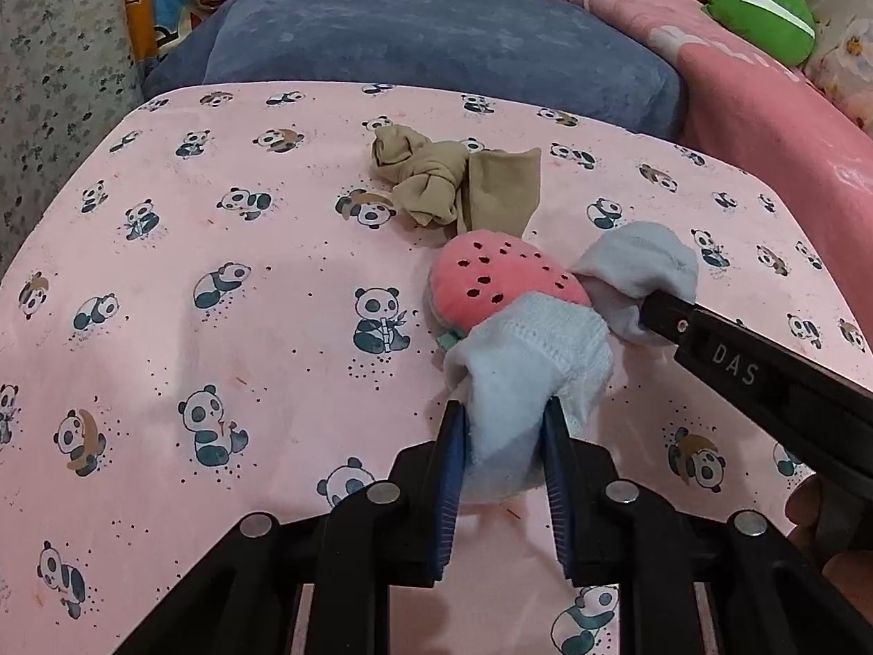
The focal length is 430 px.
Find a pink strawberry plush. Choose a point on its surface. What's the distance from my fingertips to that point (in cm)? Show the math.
Where the fingertips would meet: pixel (500, 412), depth ~ 13.1 cm
Pink strawberry plush: pixel (501, 280), depth ~ 17.3 cm
Ahead = object depth - fingertip depth = 17.3 - 13.1 = 4.2 cm
Right of the fingertips ~ 0.0 cm
Down from the fingertips ~ -4.3 cm
Straight-line distance = sqrt(ahead**2 + right**2 + down**2) = sqrt(4.2**2 + 0.0**2 + (-4.3)**2) = 6.0 cm
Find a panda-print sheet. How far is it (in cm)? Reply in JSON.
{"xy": [152, 280], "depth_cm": 17.0}
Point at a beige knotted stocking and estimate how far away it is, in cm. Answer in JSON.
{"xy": [451, 182], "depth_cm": 20.7}
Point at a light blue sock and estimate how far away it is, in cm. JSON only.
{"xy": [535, 364], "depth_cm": 11.7}
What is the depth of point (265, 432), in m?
0.145
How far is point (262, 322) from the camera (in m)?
0.173
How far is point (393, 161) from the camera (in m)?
0.221
